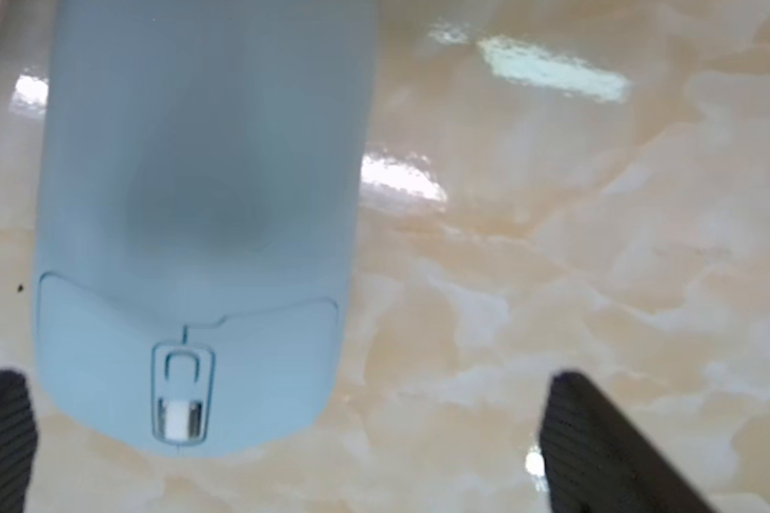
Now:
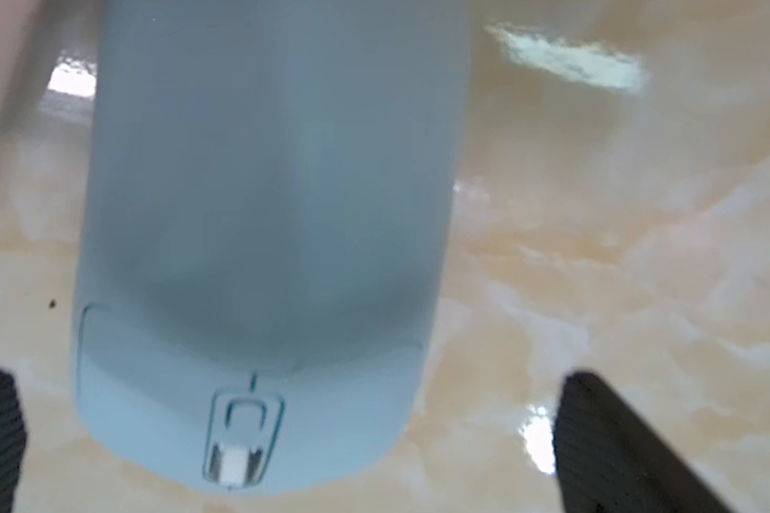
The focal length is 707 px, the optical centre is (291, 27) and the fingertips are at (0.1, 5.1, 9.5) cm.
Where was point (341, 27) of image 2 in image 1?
[255, 24]
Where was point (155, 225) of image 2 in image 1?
[102, 200]
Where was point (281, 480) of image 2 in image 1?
[226, 439]
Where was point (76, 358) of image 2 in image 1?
[36, 330]
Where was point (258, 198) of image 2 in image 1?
[192, 174]
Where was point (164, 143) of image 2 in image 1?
[107, 128]
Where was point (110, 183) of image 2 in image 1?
[63, 165]
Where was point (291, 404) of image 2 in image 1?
[221, 354]
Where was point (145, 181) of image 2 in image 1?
[95, 162]
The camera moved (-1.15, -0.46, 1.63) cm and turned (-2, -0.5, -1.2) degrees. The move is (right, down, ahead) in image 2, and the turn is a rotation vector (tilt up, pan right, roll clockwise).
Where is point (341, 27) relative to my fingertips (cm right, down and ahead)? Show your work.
In image 1: (255, 24)
Lens distortion: small
With the camera's turn undone = (255, 24) rotated by (2, 0.5, 1.2) degrees = (261, -1)
Parallax in x = 261 - 341 = -80 px
Pixels from centre = 261 - 291 = -30 px
Depth = (focal length * move right - pixels from centre * move ahead) / parallax = (707 * (-1.15) - (-30) * 1.63) / (-80) = (-813.05 - (-48.9)) / (-80) = -764.15 / (-80) = 9.6 cm
Right of the camera = (x - centre x) * depth / focal length = (341 - 291) * 9.6 / 707 = 0.7 cm
Down from the camera = (y - centre y) * depth / focal length = (27 - 27) * 9.6 / 707 = 0.0 cm
Offset = (right, down, depth) - fingertips = (0.7, 0.0, 9.6) - (0.1, 5.1, 9.5) = (0.6, -5.1, 0.1) cm
Is that point where the fingertips would close? no
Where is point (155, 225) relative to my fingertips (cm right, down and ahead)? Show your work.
In image 1: (102, 200)
Lens distortion: small
With the camera's turn undone = (102, 200) rotated by (2, 0.5, 1.2) degrees = (107, 170)
Parallax in y = 170 - 225 = -55 px
Pixels from centre = 170 - 27 = 143 px
Depth = (focal length * move down - pixels from centre * move ahead) / parallax = (707 * (-0.46) - 143 * 1.63) / (-55) = (-325.22 - 233.09) / (-55) = -558.31 / (-55) = 10.2 cm
Right of the camera ≈ -2.0 cm
Down from the camera ≈ 2.6 cm
Offset = (right, down, depth) - fingertips = (-2.0, 2.6, 10.2) - (0.1, 5.1, 9.5) = (-2.1, -2.5, 0.7) cm
Is that point where the fingertips would close? no
